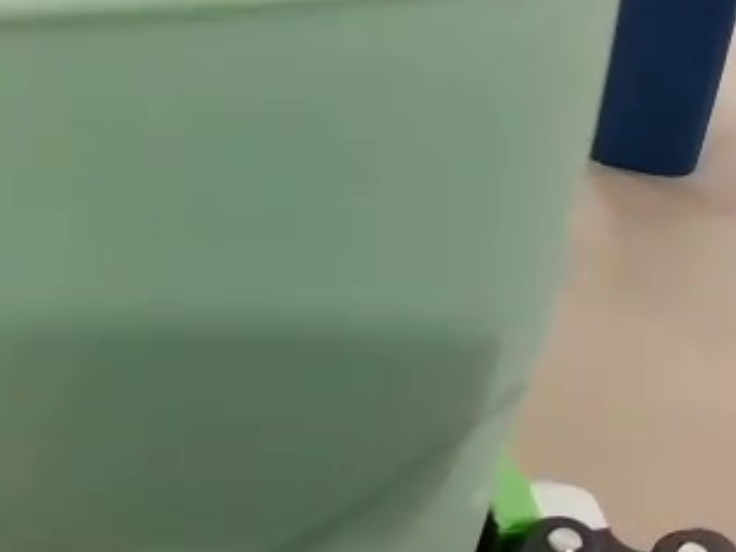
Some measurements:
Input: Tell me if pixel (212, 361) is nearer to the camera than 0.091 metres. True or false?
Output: true
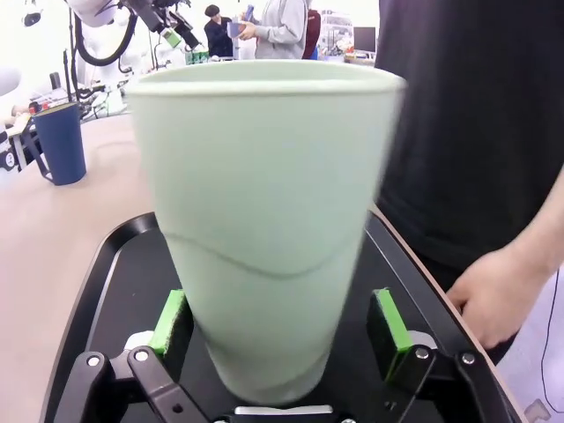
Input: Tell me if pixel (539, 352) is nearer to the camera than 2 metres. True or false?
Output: true
